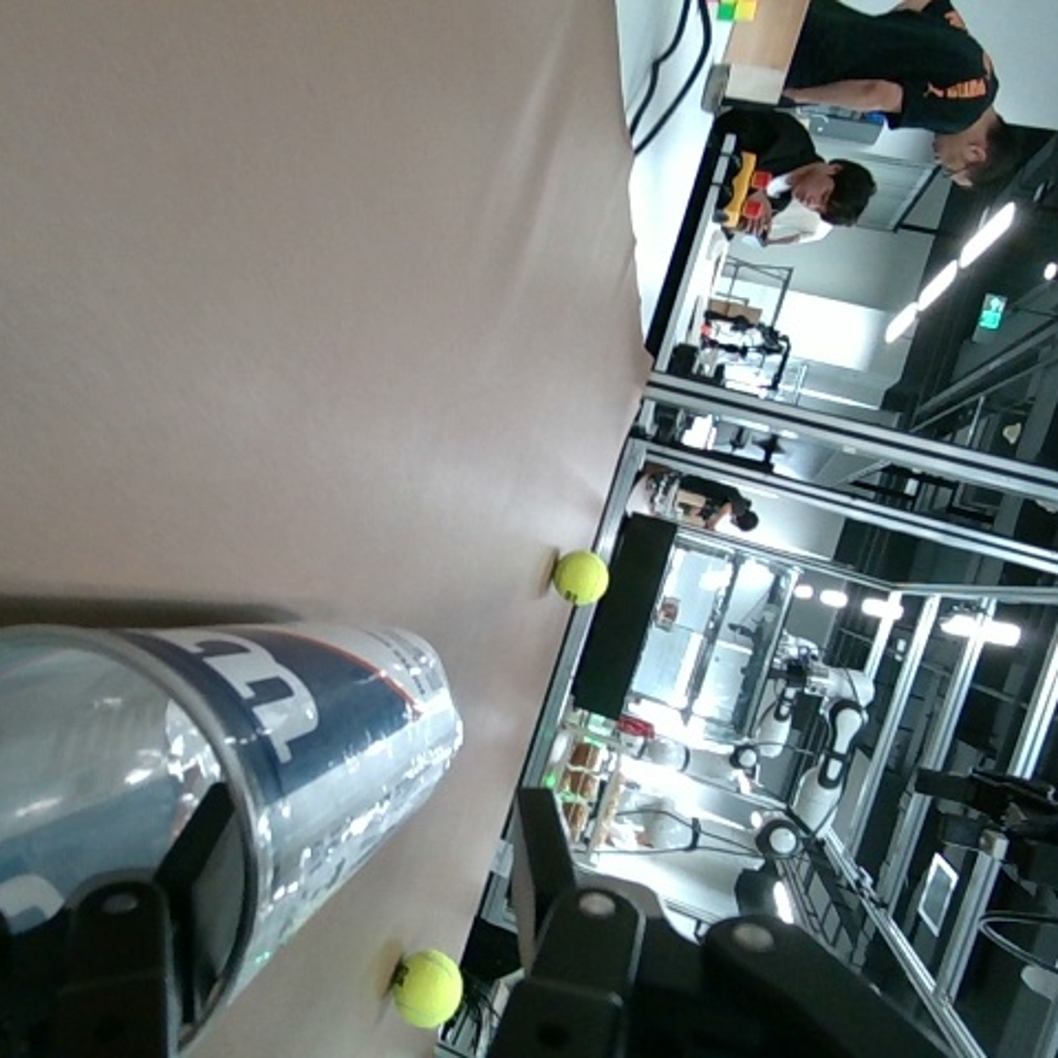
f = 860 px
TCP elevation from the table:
8.9 cm.
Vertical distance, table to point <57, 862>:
1.5 cm.
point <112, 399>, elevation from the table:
0.0 cm.
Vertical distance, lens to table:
12.3 cm.
